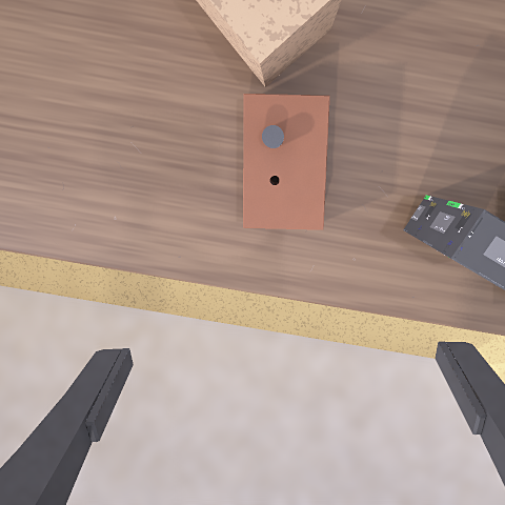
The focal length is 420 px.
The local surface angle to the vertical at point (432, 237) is 0 deg.
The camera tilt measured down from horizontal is 77 deg.
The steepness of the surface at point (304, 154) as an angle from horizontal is 0 deg.
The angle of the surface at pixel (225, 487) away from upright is 0 deg.
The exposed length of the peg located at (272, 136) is 1.1 cm.
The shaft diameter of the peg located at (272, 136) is 1.3 cm.
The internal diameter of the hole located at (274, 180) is 0.6 cm.
